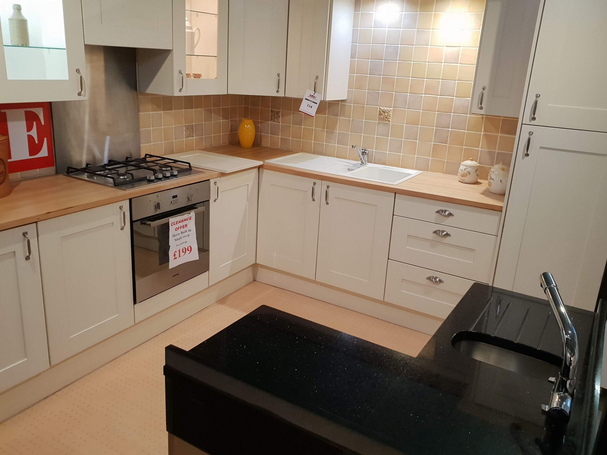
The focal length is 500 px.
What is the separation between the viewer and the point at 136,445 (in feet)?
7.04

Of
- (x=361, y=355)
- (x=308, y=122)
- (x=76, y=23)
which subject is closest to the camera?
(x=361, y=355)

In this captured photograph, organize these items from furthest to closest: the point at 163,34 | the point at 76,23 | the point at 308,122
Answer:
the point at 308,122 → the point at 163,34 → the point at 76,23

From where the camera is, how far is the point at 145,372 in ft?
8.66

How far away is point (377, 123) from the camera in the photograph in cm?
353

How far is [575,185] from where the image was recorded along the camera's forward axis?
98.9 inches

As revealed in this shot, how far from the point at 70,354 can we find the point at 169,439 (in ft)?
4.93

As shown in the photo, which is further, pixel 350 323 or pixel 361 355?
pixel 350 323

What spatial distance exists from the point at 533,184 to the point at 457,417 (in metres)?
1.90

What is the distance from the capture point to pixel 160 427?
2.25m

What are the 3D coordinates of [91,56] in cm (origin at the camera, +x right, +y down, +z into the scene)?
(-118, -96, 278)

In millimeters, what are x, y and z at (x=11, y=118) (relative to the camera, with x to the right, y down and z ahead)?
(-1454, -542, 2482)

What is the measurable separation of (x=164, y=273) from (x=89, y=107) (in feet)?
3.39

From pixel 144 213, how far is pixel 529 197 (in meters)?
2.03

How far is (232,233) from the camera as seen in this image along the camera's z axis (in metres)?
3.36

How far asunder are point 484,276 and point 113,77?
2463mm

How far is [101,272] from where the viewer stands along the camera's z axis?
2.47 m

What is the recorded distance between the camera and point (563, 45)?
2389mm

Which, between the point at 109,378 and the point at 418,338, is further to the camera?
the point at 418,338

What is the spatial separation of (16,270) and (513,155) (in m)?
2.43

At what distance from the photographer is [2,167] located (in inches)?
89.9

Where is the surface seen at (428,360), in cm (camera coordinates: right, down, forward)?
(31, 33, 124)

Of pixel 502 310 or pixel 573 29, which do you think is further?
pixel 573 29
